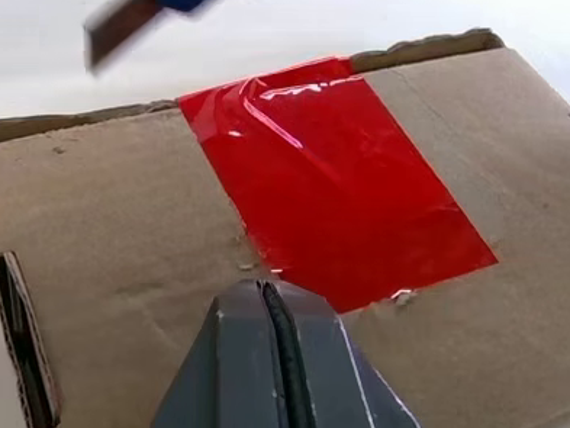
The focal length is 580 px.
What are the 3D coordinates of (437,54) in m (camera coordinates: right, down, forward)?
(0.042, -0.044, 0.167)

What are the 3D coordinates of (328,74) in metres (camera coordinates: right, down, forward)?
(0.011, -0.035, 0.151)

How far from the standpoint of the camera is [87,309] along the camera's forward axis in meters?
0.10

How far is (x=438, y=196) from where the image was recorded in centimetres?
13.0

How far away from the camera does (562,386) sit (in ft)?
0.34

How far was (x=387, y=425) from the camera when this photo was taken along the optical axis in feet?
0.21

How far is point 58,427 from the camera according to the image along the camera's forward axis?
84mm

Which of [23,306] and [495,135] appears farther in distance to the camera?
[495,135]

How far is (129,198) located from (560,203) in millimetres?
95

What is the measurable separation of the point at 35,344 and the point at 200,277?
0.105 feet

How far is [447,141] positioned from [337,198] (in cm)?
3.5

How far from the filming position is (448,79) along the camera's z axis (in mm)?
158

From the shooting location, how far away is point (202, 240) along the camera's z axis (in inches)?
4.42

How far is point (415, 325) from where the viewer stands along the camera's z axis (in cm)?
10.8

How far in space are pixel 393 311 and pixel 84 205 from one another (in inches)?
2.52

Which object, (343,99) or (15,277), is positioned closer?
(15,277)

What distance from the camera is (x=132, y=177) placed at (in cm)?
11.9

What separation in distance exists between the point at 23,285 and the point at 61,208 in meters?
0.02

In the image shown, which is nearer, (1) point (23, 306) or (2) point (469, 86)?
(1) point (23, 306)

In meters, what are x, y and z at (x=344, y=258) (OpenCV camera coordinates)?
(0.012, 0.009, 0.116)

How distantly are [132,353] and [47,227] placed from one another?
1.27 inches
